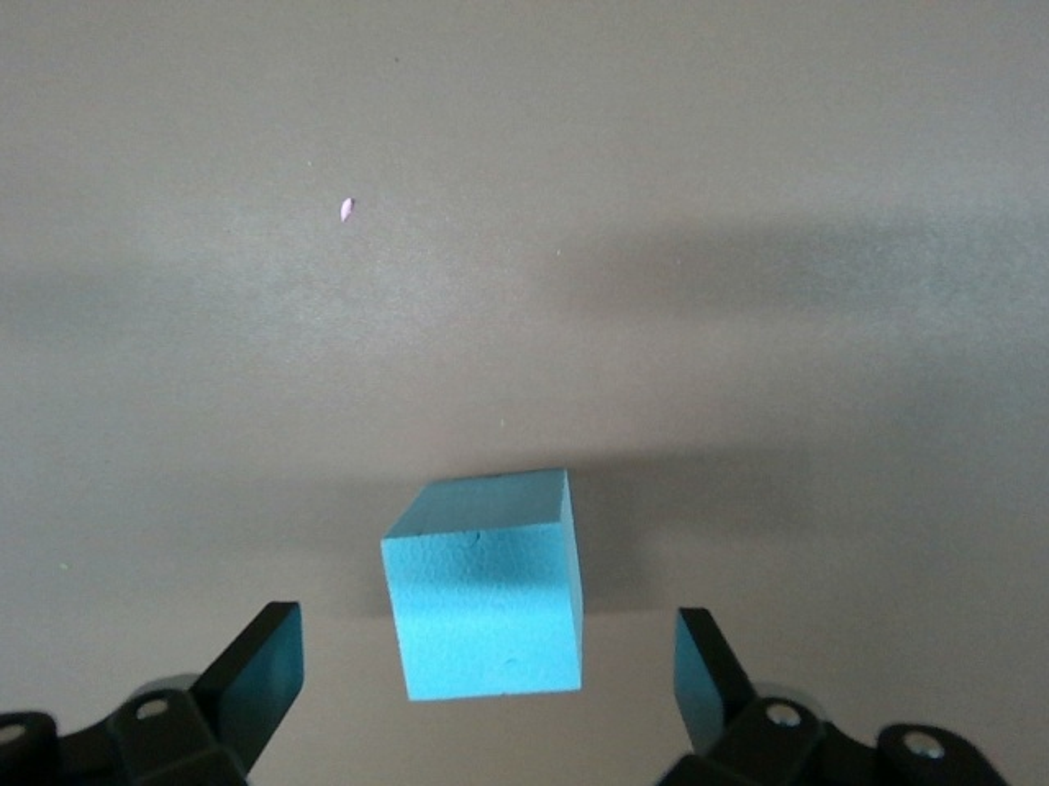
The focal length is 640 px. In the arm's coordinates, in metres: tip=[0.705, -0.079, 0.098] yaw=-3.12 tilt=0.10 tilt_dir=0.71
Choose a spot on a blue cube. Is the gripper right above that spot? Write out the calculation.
Blue cube: at (487, 585)
Going straight down, the gripper lands at: (507, 572)
Gap right in the image ≈ -0.007 m
Gap up in the image ≈ -0.005 m
Image right, in the arm's axes = (cos(yaw), sin(yaw)) = (cos(-3.12), sin(-3.12)) = (-1.000, -0.022)
Image up, in the arm's axes = (-sin(yaw), cos(yaw)) = (0.022, -1.000)
Move = gap right * image right + gap up * image up = -0.007 * (-1.000, -0.022) + (-0.005) * (0.022, -1.000) = (0.007, 0.005) m
Target = tip + move = (0.705, -0.079) + (0.007, 0.005) = (0.712, -0.074) m
Distance to move = sqrt(0.007^2 + 0.005^2) = 0.009 m
Lined up (within 0.02 m)? 0.009 < 0.02, so yes
